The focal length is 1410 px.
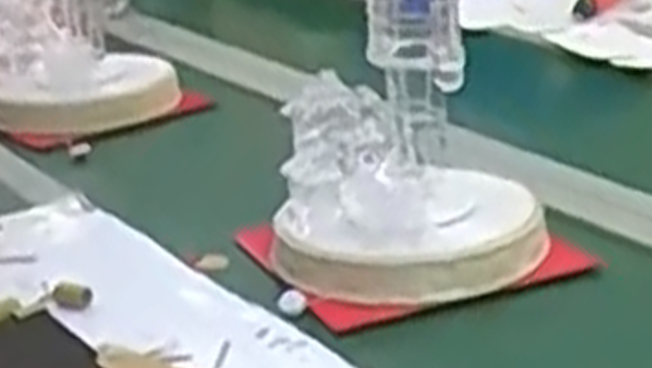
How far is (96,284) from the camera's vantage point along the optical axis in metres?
1.14

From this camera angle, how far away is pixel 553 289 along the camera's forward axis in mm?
1070

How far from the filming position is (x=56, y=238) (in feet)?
4.01

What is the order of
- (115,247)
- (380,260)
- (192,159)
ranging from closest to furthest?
(380,260)
(115,247)
(192,159)

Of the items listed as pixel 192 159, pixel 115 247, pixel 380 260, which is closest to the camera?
pixel 380 260

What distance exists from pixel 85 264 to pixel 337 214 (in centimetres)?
22.5

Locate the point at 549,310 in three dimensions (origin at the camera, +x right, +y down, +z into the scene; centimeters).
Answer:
(16.9, 9.6, 107.1)

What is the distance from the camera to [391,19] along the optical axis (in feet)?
3.59

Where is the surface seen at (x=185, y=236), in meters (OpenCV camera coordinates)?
(-0.148, 0.055, 1.501)

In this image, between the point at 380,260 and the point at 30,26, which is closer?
the point at 380,260

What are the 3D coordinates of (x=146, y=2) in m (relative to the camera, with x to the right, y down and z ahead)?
(-0.363, -0.367, 2.866)

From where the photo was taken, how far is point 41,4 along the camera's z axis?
5.416 ft

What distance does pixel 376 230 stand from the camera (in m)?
1.06

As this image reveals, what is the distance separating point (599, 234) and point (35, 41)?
814 millimetres

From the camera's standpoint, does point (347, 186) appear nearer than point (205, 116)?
Yes

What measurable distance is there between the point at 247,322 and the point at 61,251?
0.27 m

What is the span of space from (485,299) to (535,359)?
0.192 ft

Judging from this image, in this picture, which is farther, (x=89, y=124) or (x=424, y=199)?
(x=89, y=124)

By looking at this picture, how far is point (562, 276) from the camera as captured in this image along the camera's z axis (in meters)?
1.07

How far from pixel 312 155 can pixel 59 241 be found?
0.26 meters

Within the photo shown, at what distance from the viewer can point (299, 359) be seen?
98.3cm

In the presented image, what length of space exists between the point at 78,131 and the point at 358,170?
500mm

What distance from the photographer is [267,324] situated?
0.99m
